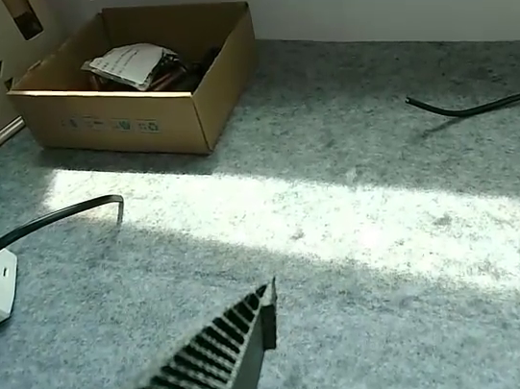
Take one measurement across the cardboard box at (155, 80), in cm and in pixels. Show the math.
Real span ≈ 18.3 cm
Edges: (12, 87), (249, 76)
Span in pixels = sqrt((249 - 12)^2 + (87 - 76)^2) = 237 px
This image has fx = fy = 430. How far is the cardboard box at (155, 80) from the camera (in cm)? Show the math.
Distance from the camera = focal length * real span / span in pixels = 430 * 18.3 / 237 = 33.2 cm
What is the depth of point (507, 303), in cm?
21.6
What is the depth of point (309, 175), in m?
0.30
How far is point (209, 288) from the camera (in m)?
0.24
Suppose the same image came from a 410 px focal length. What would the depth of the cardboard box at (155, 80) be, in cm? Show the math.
Distance from the camera = focal length * real span / span in pixels = 410 * 18.3 / 237 = 31.7 cm
